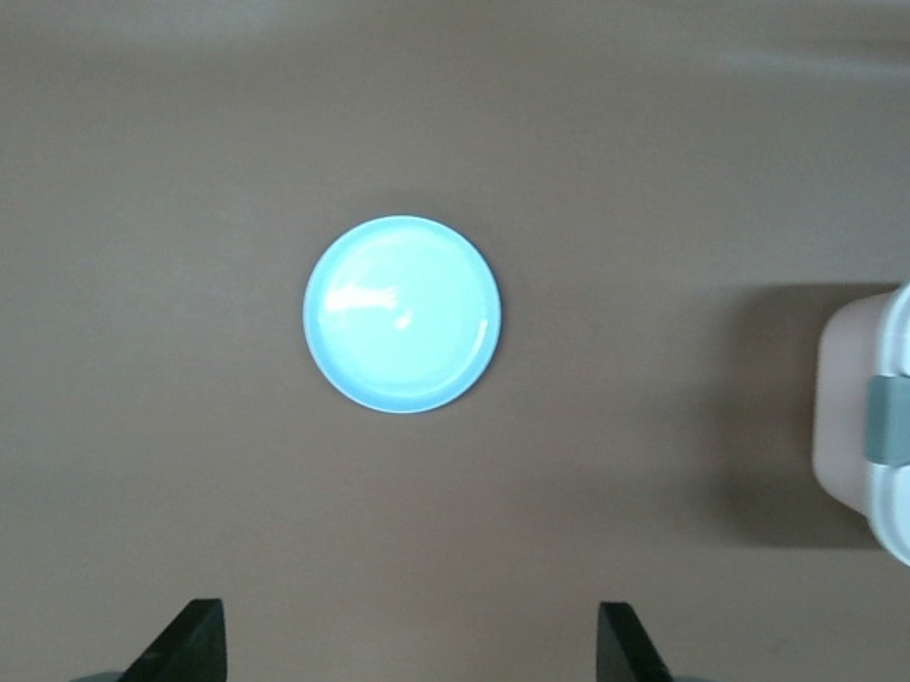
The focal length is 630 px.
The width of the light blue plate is 18.7 centimetres.
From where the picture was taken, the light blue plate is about 60.6 centimetres away.
